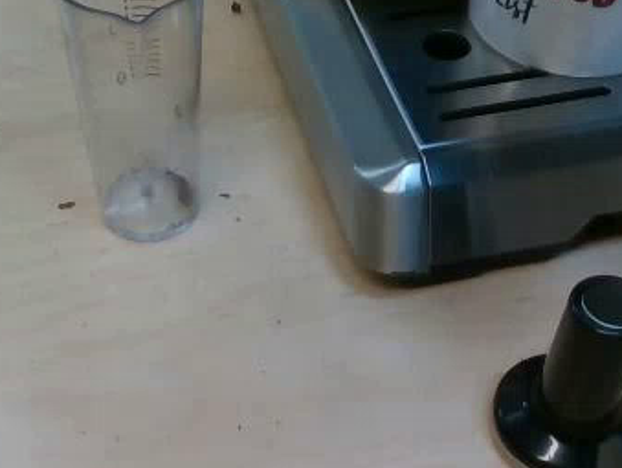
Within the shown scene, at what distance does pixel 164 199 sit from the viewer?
1.400ft

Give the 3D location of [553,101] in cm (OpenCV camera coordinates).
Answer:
(8.8, -4.8, 41.8)

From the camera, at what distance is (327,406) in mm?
389

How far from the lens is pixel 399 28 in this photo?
44.6cm

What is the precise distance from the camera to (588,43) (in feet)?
1.36

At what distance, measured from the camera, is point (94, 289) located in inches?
16.61

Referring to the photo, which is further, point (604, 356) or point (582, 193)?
point (582, 193)

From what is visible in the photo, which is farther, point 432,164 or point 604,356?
point 432,164

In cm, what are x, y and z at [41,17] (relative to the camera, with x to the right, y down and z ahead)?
(-13.1, -10.5, 53.8)

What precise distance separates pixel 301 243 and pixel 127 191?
0.07 meters

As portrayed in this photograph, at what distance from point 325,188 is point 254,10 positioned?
0.13m

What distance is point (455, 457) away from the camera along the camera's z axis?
377 millimetres

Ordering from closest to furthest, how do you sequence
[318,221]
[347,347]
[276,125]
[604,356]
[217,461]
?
[604,356] < [217,461] < [347,347] < [318,221] < [276,125]

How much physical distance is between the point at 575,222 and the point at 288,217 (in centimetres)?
11.0

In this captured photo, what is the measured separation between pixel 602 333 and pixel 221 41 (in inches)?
10.31

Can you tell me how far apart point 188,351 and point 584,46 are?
181 millimetres

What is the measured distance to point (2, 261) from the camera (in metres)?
0.43

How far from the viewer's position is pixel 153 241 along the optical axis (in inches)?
17.25

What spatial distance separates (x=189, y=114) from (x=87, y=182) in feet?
0.25

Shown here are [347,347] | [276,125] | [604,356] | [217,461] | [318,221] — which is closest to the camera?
[604,356]

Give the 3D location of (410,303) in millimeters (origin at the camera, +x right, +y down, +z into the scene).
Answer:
(37, 26, 423)

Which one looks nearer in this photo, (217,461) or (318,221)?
(217,461)

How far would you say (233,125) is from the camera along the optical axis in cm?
48.8
